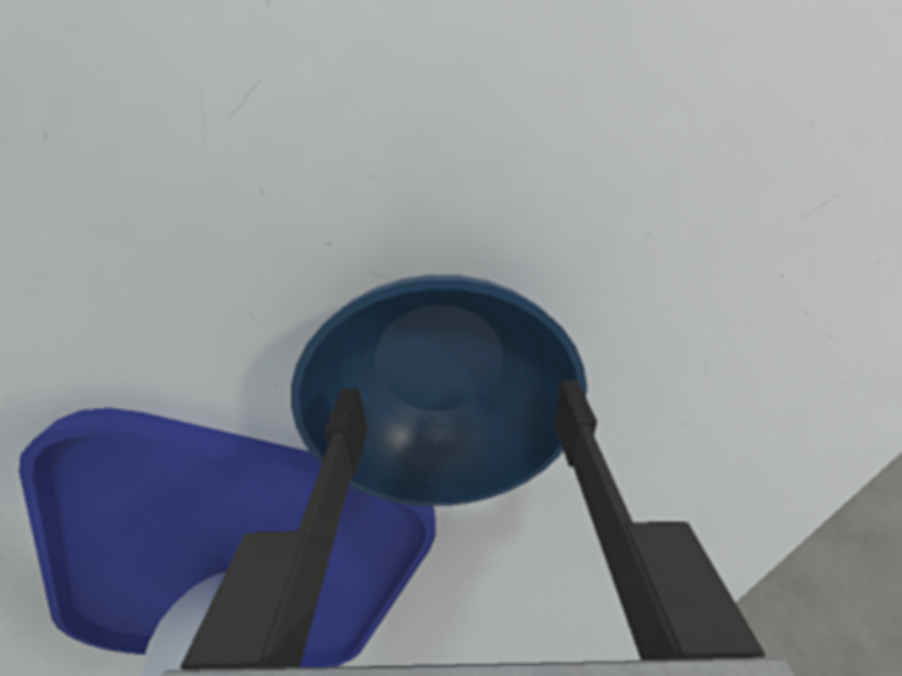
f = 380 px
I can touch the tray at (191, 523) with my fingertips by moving 150 mm left, 112 mm down and 30 mm forward.
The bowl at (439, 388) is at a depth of 170 mm.
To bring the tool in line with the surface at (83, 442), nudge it left.
